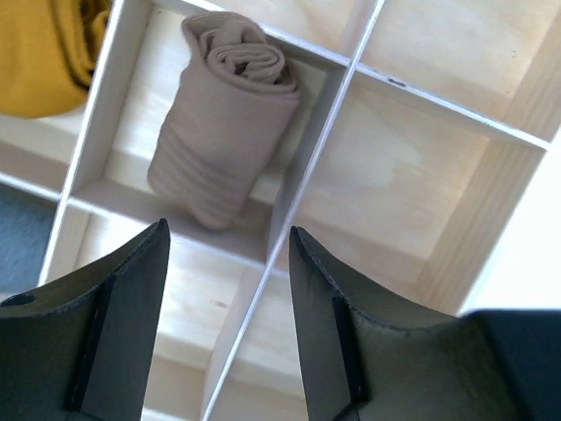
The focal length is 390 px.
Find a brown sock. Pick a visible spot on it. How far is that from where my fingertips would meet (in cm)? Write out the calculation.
Where the fingertips would meet: pixel (229, 233), depth ≈ 14.9 cm
Brown sock: pixel (238, 95), depth ≈ 16.0 cm
Forward = object depth − fingertip depth = 16.0 − 14.9 = 1.1 cm
Right of the fingertips ≈ 0.3 cm
Down from the fingertips ≈ -5.6 cm
Straight-line distance = √(forward² + right² + down²) = √(1.1² + 0.3² + (-5.6)²) = 5.7 cm
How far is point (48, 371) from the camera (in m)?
0.060
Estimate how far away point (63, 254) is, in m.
0.215
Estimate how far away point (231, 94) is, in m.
0.160
